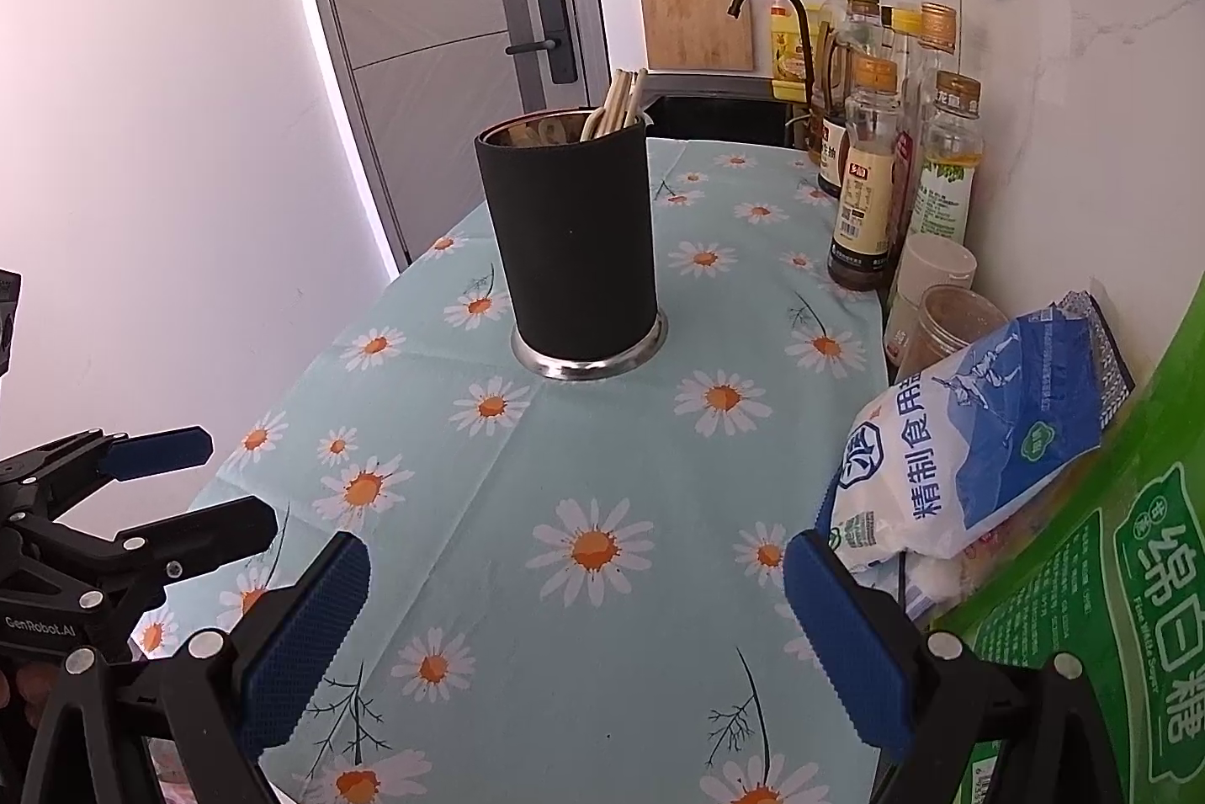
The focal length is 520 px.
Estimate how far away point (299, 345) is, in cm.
157.7
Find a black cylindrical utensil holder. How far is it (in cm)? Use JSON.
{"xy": [571, 218], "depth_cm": 28.6}
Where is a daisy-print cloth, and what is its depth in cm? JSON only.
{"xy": [571, 712], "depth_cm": 20.1}
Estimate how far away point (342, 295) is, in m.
1.719
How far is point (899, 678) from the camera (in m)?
0.058
